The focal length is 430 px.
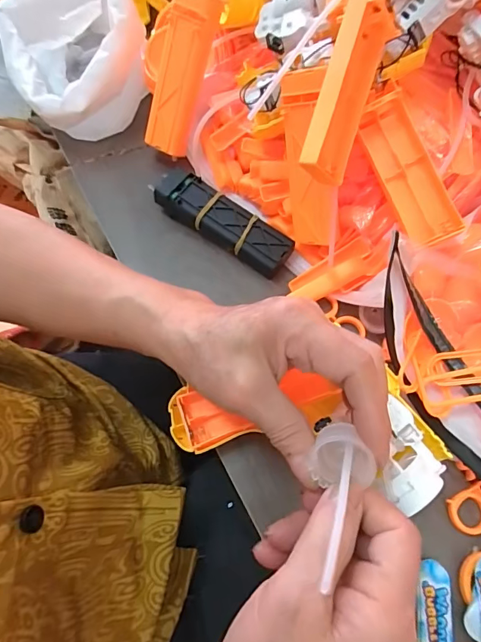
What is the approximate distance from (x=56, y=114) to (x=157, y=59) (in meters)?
0.09

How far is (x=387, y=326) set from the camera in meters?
0.26

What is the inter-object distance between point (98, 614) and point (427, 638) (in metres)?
0.18

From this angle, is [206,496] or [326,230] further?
[206,496]

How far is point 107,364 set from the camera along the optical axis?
1.421ft

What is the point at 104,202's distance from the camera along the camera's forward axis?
347 mm

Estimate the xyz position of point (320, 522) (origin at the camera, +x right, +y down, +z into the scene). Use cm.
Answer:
(3.4, 8.3, 17.5)

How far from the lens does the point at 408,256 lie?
248mm

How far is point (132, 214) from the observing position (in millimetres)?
344

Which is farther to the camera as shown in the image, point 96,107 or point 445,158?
point 96,107

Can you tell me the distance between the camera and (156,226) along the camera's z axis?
13.30 inches

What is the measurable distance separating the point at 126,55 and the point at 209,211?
0.433 ft

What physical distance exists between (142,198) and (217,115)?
3.46 inches

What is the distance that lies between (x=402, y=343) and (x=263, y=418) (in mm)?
119

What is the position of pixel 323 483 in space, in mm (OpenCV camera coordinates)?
(39, 74, 194)

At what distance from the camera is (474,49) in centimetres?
24.7

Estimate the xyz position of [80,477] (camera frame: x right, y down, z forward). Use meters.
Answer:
(-0.093, 0.091, 0.257)

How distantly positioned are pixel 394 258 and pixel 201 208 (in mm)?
144

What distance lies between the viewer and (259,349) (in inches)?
7.66

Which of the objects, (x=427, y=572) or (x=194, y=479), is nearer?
(x=427, y=572)

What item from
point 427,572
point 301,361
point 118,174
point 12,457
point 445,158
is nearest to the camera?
point 301,361

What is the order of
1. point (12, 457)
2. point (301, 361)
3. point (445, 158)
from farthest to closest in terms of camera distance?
1. point (445, 158)
2. point (12, 457)
3. point (301, 361)

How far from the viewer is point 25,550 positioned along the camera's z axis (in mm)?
210
